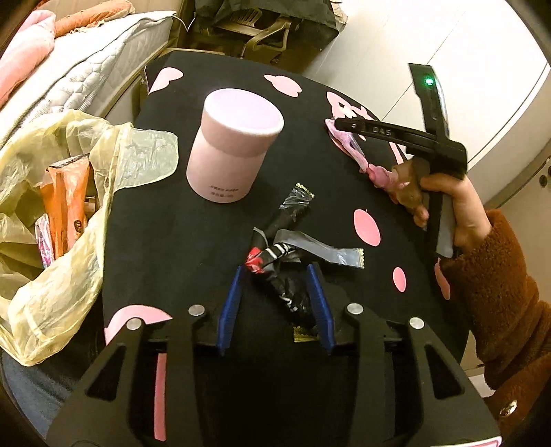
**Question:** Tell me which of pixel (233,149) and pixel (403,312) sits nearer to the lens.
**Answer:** Pixel (233,149).

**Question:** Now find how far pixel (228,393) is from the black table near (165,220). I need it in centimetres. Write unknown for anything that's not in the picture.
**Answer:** 11.4 cm.

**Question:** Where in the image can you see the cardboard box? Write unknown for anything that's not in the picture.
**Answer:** unknown

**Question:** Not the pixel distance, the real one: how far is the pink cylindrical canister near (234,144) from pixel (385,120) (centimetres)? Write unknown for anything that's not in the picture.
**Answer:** 84.0 cm.

